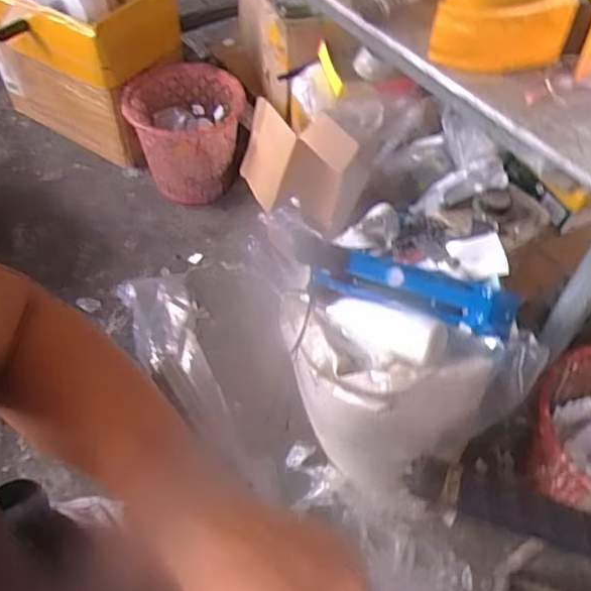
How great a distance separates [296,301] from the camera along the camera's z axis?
92.6cm

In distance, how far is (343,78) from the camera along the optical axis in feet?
4.28

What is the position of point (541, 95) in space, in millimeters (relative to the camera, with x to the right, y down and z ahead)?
(218, -178, 543)

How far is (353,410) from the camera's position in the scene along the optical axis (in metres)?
0.86

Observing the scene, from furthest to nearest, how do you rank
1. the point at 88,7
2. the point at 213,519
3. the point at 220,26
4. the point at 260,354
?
the point at 220,26, the point at 88,7, the point at 260,354, the point at 213,519

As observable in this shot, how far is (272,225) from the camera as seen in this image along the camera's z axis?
4.626ft

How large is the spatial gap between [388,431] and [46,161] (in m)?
1.20

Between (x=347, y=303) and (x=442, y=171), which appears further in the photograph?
(x=442, y=171)

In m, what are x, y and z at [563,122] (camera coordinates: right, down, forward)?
(0.226, -0.146, 0.516)

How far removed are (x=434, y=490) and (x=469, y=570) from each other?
0.52 meters

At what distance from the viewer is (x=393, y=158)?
4.234 feet

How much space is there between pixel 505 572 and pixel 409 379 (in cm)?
46.3

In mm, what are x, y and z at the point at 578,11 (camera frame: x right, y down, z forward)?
(244, -245, 527)

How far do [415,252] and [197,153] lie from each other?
0.65 meters

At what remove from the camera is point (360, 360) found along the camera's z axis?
0.86 metres

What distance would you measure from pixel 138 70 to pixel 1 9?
332 millimetres

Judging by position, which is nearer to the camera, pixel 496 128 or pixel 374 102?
pixel 496 128

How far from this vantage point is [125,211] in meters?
1.52

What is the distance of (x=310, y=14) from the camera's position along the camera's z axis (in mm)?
1257

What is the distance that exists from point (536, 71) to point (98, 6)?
1194mm

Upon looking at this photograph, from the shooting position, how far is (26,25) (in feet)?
4.47

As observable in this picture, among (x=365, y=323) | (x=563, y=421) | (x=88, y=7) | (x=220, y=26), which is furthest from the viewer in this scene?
(x=220, y=26)

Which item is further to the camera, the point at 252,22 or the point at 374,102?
the point at 252,22
